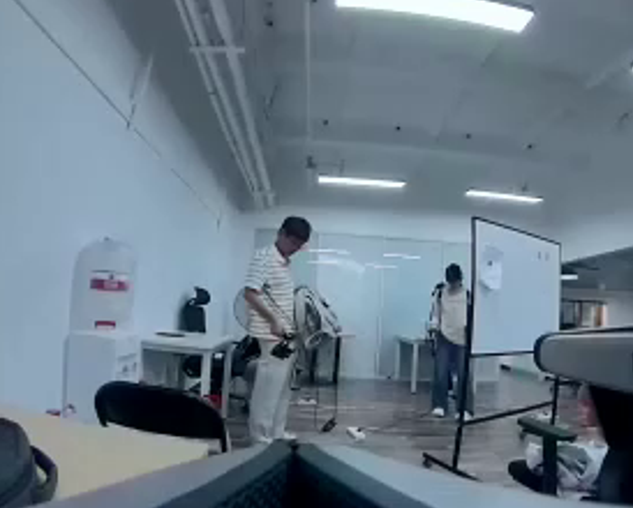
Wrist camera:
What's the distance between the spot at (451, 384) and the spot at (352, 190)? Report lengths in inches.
about 109.7 in
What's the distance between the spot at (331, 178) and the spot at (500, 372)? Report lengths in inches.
about 157.8 in
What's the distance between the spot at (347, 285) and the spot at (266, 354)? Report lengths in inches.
about 102.1 in
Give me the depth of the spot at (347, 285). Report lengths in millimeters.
about 4595 mm
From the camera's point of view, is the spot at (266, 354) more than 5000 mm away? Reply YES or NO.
NO
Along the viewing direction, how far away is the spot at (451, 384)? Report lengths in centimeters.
about 329.8 cm
